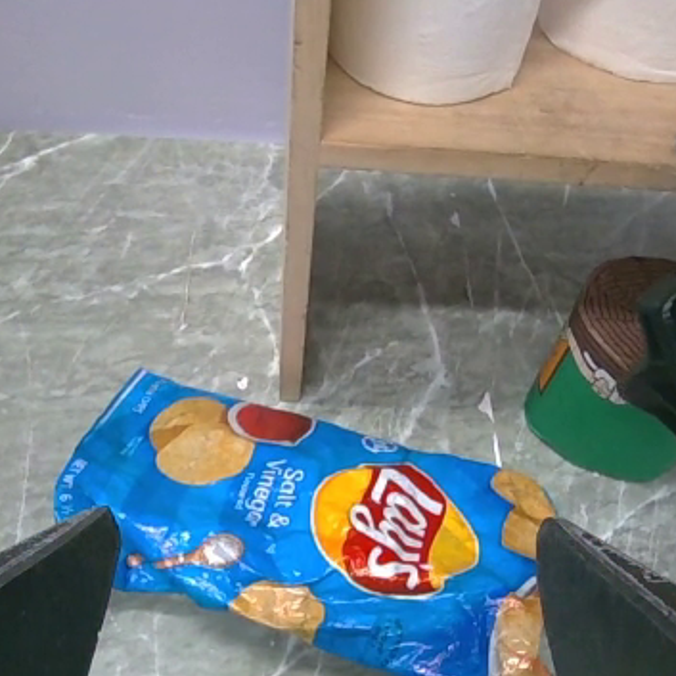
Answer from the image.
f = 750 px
Q: Along the line the hand is pointing, how far ahead of the fingertips does the blue chip bag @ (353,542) lie?
a: 134 mm b: 61 mm
A: a
Q: how much distance between gripper fingers and the white roll @ (422,41)
a: 606 mm b: 67 mm c: 140 mm d: 291 mm
A: d
Q: With 140 mm more along my pointing direction, would I still be short of the shelf leg @ (303,198)?
a: No b: Yes
A: b
